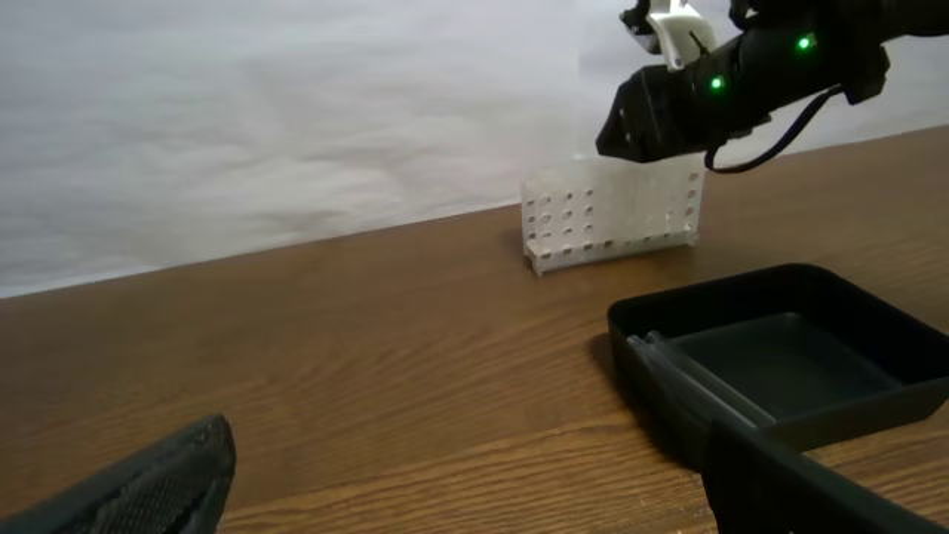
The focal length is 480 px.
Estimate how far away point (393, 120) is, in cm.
57.8
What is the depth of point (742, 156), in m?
0.699
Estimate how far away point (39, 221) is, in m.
0.549
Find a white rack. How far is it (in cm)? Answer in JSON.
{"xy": [608, 208], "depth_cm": 47.3}
